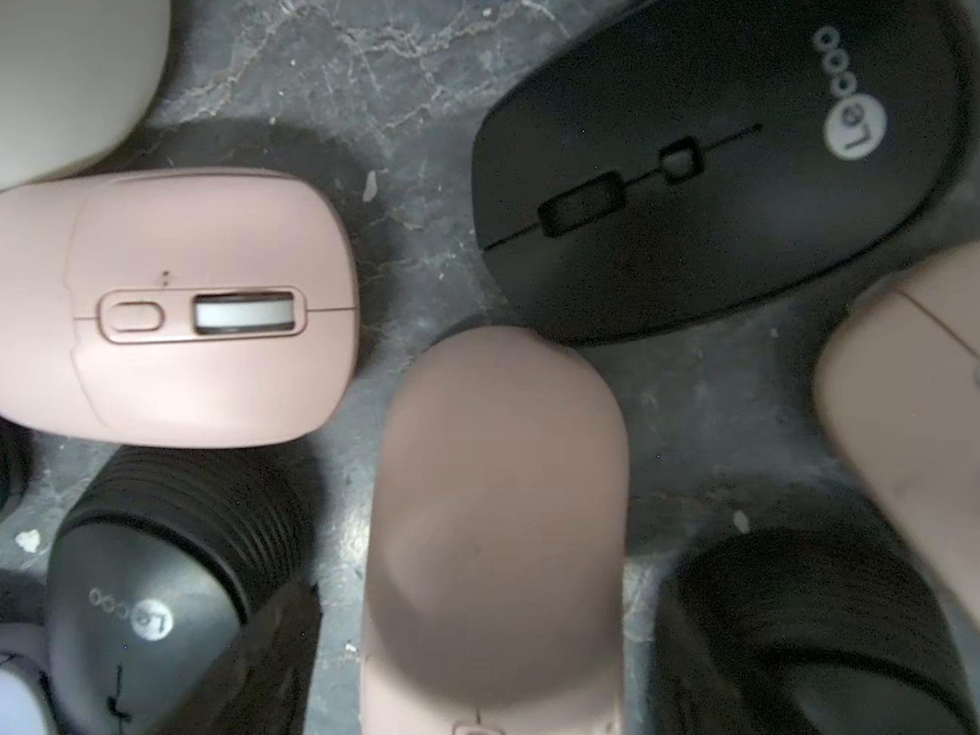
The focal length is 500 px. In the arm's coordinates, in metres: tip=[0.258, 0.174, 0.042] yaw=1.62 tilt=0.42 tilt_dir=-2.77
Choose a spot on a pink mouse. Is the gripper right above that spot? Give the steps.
Pink mouse: pixel (500, 526)
Where the gripper would land: (494, 602)
Error right in the image ≈ 0.002 m
Error up in the image ≈ 0.014 m
Image right, in the arm's axes = (cos(yaw), sin(yaw)) = (cos(1.62), sin(1.62)) = (-0.049, 0.999)
Image up, in the arm's axes = (-sin(yaw), cos(yaw)) = (-0.999, -0.049)
Move = error right × image right + error up × image up = 0.002 × (-0.049, 0.999) + 0.014 × (-0.999, -0.049) = (-0.014, 0.001) m
New position = tip + move = (0.258, 0.174) + (-0.014, 0.001) = (0.244, 0.175) m
Distance to move = √((-0.014)² + 0.001²) = 0.014 m
Lined up (within 0.02 m)? 0.014 < 0.02, so yes
